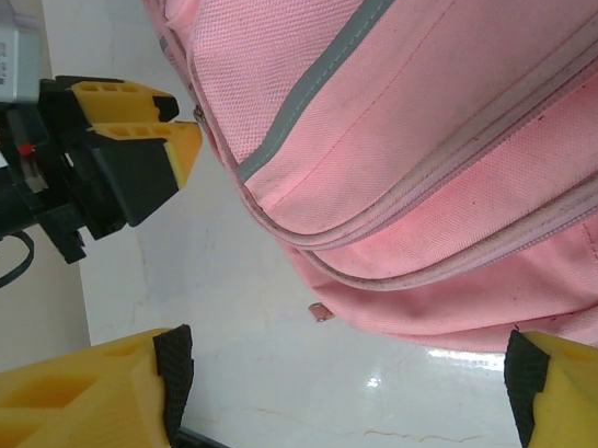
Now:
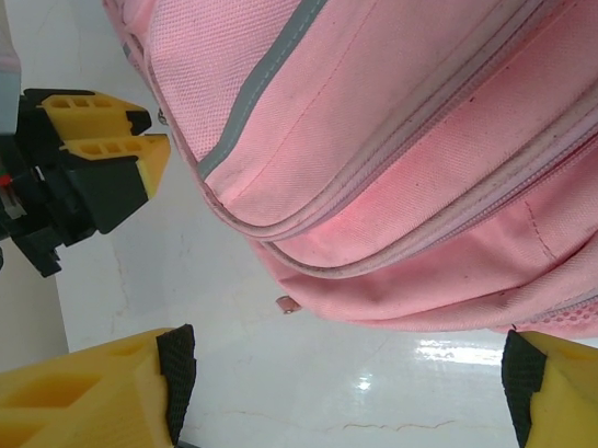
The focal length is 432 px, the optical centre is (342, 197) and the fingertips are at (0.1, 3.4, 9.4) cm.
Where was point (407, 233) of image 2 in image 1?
[458, 252]
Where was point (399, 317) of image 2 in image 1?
[440, 334]
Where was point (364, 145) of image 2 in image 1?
[423, 161]
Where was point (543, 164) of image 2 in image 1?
out of view
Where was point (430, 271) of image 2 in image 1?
[476, 289]
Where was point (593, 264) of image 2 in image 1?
out of view
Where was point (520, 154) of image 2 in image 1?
[594, 180]
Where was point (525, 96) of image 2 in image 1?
out of view
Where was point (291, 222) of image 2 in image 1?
[337, 234]
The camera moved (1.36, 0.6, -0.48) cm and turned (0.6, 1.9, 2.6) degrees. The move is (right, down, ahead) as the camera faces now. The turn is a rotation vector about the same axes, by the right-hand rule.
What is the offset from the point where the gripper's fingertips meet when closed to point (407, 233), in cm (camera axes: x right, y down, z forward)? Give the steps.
Match in image 1: (458, 252)
Lens distortion: small
Corrected for the turn = (458, 252) rotated by (-0.6, -1.9, -2.6) degrees = (445, 251)
Parallax in x = 445 - 407 = 38 px
Pixels from centre = 445 - 342 = 103 px
Depth = (focal length * move right - pixels from centre * move ahead) / parallax = (432 * 1.36 - 103 * (-0.48)) / 38 = (587.52 - (-49.44)) / 38 = 636.96 / 38 = 16.8 cm
Right of the camera = (x - centre x) * depth / focal length = (407 - 342) * 16.8 / 432 = 2.5 cm
Down from the camera = (y - centre y) * depth / focal length = (233 - 197) * 16.8 / 432 = 1.4 cm
Offset = (right, down, depth) - fingertips = (2.5, 1.4, 16.8) - (0.1, 3.4, 9.4) = (2.4, -2.0, 7.4) cm
Between the fingers? no
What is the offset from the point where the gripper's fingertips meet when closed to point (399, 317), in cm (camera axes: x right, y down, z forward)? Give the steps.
Match in image 1: (440, 334)
Lens distortion: small
Corrected for the turn = (440, 334) rotated by (-0.6, -1.9, -2.6) degrees = (432, 334)
Parallax in x = 432 - 399 = 33 px
Pixels from centre = 432 - 342 = 90 px
Depth = (focal length * move right - pixels from centre * move ahead) / parallax = (432 * 1.36 - 90 * (-0.48)) / 33 = (587.52 - (-43.2)) / 33 = 630.72 / 33 = 19.1 cm
Right of the camera = (x - centre x) * depth / focal length = (399 - 342) * 19.1 / 432 = 2.5 cm
Down from the camera = (y - centre y) * depth / focal length = (317 - 197) * 19.1 / 432 = 5.3 cm
Offset = (right, down, depth) - fingertips = (2.5, 5.3, 19.1) - (0.1, 3.4, 9.4) = (2.4, 1.9, 9.7) cm
Between the fingers? no
